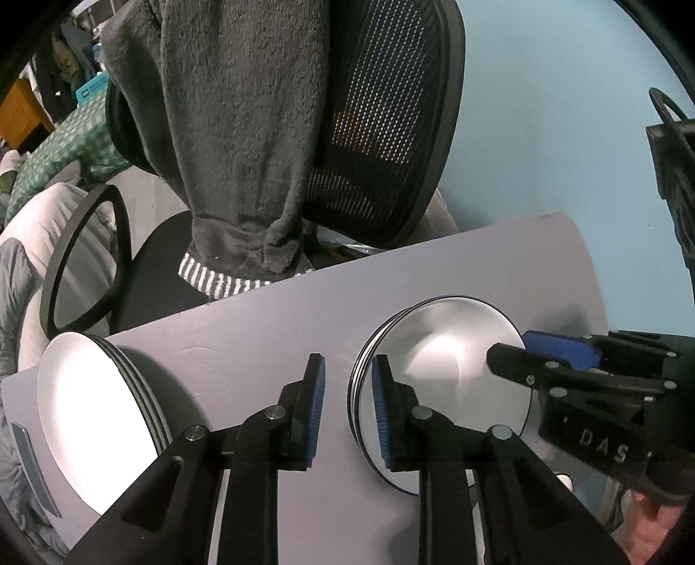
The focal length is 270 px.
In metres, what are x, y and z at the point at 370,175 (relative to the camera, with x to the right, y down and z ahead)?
(0.024, -0.116, 0.246)

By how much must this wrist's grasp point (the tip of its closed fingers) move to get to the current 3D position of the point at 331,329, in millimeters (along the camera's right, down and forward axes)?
(-10, -9, 63)

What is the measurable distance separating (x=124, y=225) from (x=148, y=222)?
0.666 meters

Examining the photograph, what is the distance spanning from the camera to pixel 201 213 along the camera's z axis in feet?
1.215

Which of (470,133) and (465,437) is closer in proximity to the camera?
(465,437)

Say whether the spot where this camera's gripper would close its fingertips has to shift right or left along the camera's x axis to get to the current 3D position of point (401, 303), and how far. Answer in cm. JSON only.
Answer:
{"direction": "right", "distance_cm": 4.3}

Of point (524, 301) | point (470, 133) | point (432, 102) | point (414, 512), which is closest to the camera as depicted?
point (432, 102)

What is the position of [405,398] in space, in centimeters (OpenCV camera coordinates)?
(2.1, 3.7, 8.8)

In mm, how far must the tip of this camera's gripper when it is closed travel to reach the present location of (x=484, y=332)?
84

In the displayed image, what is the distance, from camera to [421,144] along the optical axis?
174 millimetres

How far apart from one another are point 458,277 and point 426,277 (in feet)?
0.099

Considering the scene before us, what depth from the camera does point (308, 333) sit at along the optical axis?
191 mm

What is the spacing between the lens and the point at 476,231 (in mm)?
222

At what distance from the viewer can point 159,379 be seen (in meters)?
0.169

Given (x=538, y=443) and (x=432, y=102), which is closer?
(x=432, y=102)

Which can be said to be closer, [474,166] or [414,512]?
[414,512]

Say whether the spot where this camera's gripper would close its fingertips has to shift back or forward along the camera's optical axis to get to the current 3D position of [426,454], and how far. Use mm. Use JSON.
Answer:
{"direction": "back", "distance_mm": 70}

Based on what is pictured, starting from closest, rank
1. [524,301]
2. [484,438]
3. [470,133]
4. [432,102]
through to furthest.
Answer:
[484,438] < [432,102] < [524,301] < [470,133]

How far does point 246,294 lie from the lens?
191 millimetres

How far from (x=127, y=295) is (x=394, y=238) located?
466 mm

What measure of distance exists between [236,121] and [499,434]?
1.026 ft

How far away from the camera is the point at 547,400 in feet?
0.225

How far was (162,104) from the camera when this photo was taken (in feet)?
0.644

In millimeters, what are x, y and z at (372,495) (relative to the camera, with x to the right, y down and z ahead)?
(21, 161, 170)

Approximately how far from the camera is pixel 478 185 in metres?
0.422

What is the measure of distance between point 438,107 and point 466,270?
135mm

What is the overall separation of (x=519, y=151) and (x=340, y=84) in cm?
29.4
